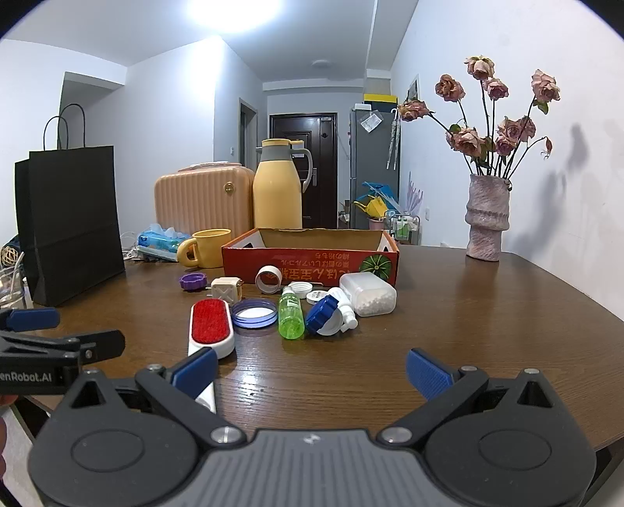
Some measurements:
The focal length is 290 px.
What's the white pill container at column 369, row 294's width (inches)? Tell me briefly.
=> Roughly 2.8 inches.
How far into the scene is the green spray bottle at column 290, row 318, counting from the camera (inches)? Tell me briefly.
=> It's 13.9 inches away.
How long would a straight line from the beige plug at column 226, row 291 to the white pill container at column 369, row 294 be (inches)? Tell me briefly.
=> 8.6 inches or so.
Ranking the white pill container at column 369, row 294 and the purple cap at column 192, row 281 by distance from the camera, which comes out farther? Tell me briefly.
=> The purple cap lies farther out.
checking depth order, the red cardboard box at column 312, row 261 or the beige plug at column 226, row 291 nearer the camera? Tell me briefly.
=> It's the beige plug.
